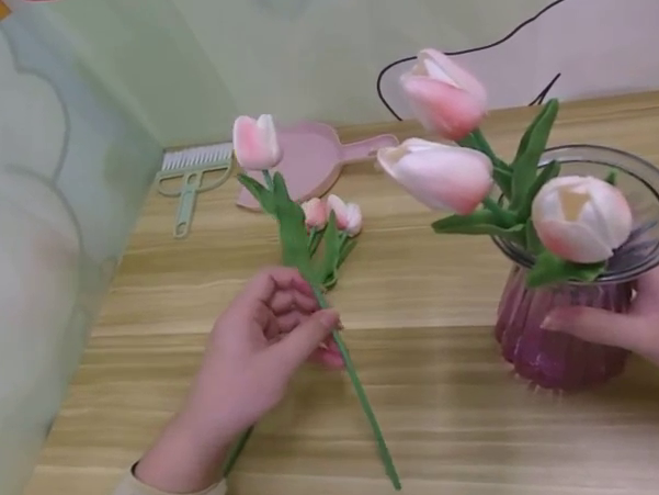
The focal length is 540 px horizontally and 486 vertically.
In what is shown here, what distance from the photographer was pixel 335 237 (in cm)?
54.9

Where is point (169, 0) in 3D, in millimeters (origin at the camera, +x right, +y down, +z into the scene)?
(-171, -292, 561)

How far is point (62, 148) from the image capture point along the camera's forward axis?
1.791ft

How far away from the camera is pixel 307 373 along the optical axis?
1.622 feet

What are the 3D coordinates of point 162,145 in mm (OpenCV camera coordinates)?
(-221, -151, 714)

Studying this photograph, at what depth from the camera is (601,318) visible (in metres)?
0.32

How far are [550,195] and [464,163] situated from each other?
4.3 cm

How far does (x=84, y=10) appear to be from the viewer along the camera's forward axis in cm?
55.3

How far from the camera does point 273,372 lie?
37.5 centimetres

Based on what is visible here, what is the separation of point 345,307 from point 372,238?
0.302 feet

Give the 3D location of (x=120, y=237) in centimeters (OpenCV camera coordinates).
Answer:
(-24.3, -1.5, 63.7)

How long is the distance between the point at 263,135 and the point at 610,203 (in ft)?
0.83

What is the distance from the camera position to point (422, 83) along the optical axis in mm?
234

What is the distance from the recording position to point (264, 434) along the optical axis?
0.48 metres

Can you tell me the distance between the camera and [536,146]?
26.4cm

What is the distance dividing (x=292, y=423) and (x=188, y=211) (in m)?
0.32

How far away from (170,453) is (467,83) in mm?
312

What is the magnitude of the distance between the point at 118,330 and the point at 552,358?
1.424 feet
